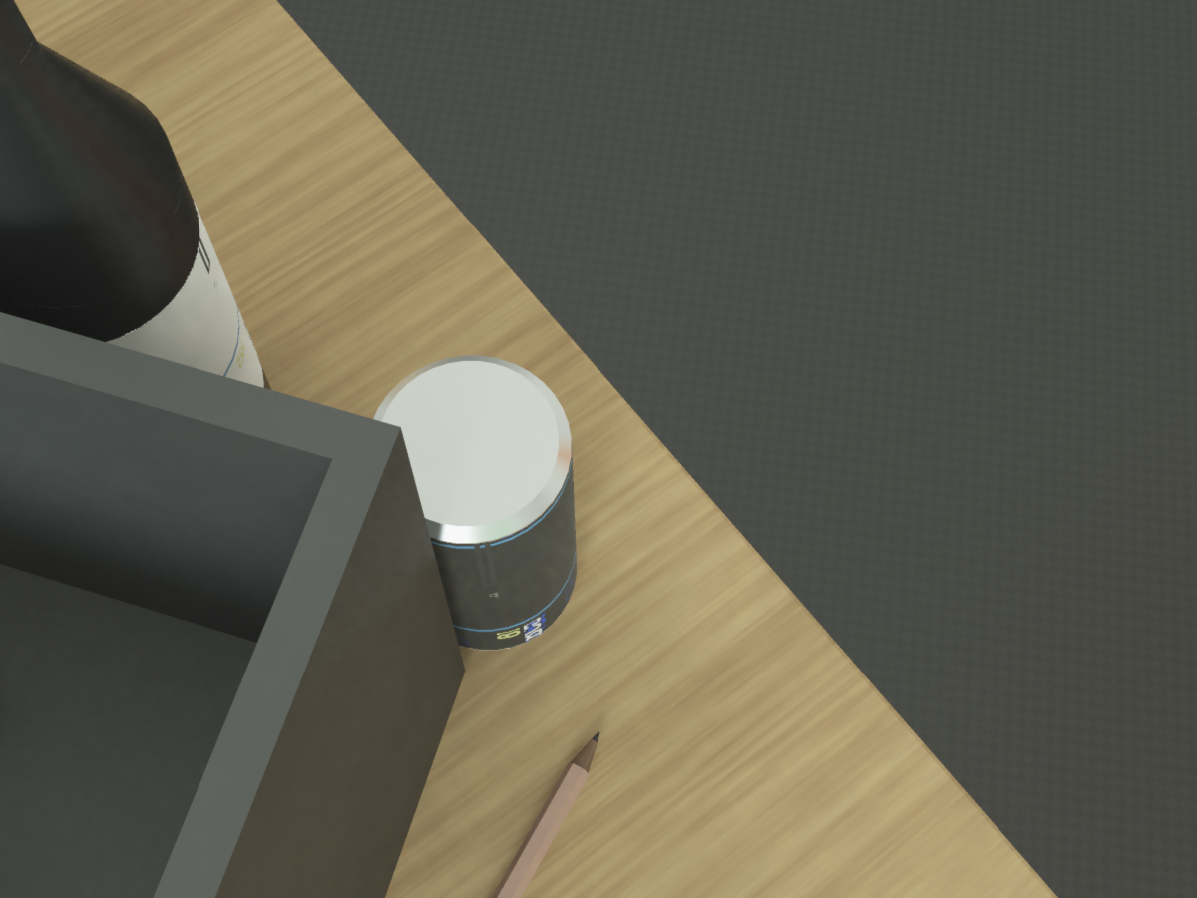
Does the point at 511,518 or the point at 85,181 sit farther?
the point at 511,518

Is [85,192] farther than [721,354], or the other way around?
[721,354]

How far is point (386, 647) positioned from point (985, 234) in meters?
1.406

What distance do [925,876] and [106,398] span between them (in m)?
0.338

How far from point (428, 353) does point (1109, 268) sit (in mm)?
1245

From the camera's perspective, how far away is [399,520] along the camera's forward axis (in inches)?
17.95

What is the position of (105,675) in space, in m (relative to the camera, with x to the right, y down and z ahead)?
(-0.185, 0.085, 0.626)

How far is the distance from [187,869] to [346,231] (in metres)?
0.375

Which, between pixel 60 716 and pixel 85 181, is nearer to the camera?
pixel 85 181

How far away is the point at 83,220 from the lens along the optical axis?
474 millimetres

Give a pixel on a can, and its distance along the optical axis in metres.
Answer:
(492, 493), 0.527 metres

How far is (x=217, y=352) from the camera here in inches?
22.45

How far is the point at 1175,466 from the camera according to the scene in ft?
5.474

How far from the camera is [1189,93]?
185.1 cm

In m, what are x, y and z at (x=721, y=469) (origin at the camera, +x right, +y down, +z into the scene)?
(0.123, 0.020, 1.668)

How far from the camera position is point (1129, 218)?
178.6 cm

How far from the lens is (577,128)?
1.834m

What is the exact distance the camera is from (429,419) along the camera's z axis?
1.763 ft
